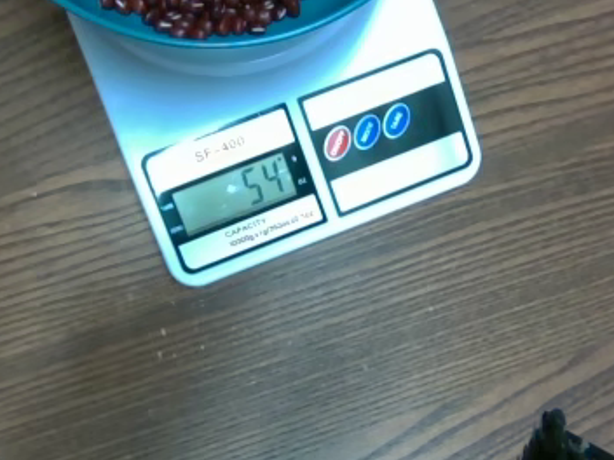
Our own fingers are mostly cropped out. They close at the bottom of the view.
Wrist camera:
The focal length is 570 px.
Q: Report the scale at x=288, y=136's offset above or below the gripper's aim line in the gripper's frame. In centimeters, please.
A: Up 0.9 cm.
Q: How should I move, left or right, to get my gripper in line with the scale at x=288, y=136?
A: Right.
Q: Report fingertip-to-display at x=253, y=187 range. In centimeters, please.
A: 16.7 cm.
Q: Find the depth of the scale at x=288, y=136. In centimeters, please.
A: 24.8 cm.
